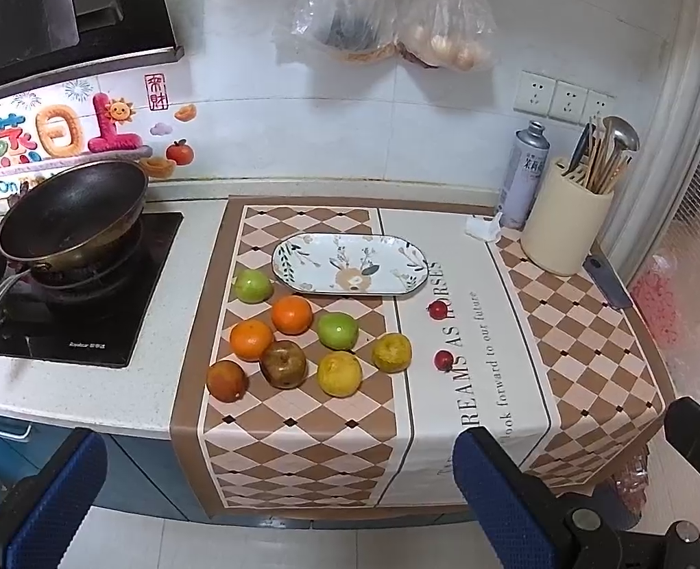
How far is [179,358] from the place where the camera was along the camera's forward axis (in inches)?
23.34

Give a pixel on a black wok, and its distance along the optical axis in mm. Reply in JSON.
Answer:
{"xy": [73, 217], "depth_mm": 710}

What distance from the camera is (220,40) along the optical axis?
66.7 cm

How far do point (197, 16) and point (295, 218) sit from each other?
0.46 m

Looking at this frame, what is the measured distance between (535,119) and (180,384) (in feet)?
2.87

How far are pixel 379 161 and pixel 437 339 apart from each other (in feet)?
1.39

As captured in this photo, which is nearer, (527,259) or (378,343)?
(378,343)

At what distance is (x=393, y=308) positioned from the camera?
2.329 feet

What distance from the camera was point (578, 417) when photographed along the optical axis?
0.58 m

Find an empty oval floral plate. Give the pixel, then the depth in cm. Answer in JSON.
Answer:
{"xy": [349, 264], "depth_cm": 76.8}

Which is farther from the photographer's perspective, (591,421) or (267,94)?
(267,94)

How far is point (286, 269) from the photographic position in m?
0.73

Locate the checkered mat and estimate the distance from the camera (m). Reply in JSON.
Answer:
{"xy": [296, 443], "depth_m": 0.533}

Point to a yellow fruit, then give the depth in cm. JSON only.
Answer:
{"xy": [339, 373], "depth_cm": 55.6}

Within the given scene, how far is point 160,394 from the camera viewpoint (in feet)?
1.79

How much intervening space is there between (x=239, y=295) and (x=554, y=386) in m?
0.54

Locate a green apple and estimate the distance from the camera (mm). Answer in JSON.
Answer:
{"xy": [254, 286], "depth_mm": 659}

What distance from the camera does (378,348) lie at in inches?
23.66

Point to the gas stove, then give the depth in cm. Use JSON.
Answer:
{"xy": [28, 293], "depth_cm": 64.3}

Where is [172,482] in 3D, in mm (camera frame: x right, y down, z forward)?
(-335, 387, 699)

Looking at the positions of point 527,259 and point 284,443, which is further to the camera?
point 527,259

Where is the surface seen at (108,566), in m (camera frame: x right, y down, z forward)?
(-0.696, 0.863, 0.903)

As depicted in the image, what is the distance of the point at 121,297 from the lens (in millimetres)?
664
